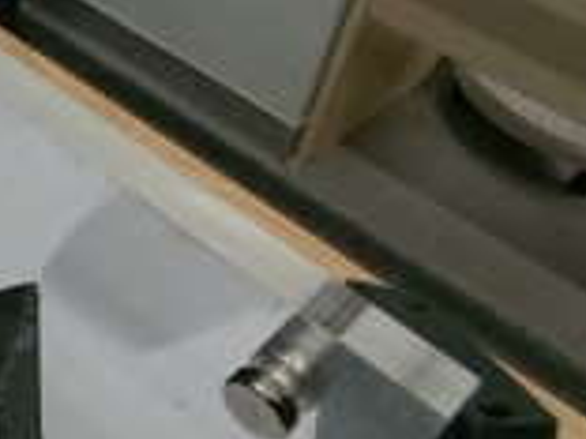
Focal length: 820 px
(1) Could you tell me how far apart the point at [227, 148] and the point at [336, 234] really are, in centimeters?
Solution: 28.3 cm
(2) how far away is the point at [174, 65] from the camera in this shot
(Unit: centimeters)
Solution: 169.2 cm
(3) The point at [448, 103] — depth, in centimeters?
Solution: 202.8 cm
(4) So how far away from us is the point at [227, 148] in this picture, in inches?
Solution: 64.1 in
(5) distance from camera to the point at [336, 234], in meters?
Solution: 1.526 m
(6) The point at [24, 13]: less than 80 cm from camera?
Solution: no
